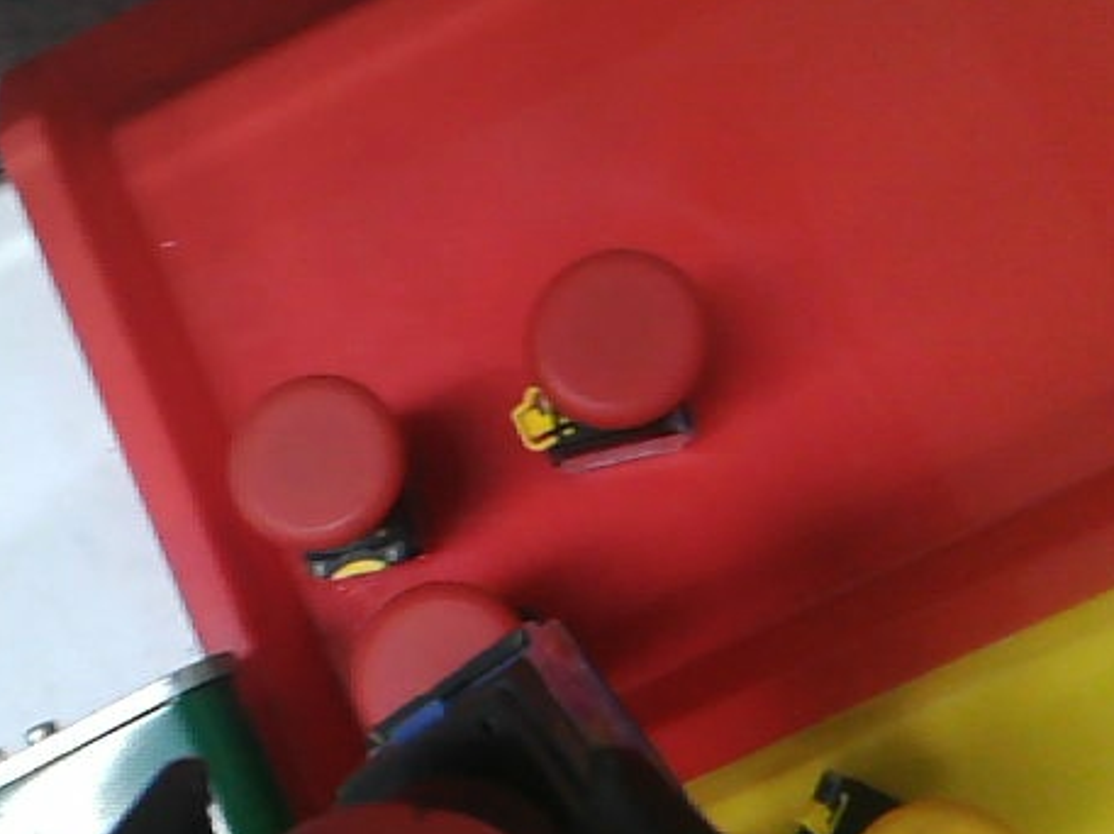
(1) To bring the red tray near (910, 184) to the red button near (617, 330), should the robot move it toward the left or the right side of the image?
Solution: Left.
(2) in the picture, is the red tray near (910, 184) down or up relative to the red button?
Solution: Up.
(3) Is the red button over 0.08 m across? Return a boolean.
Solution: False
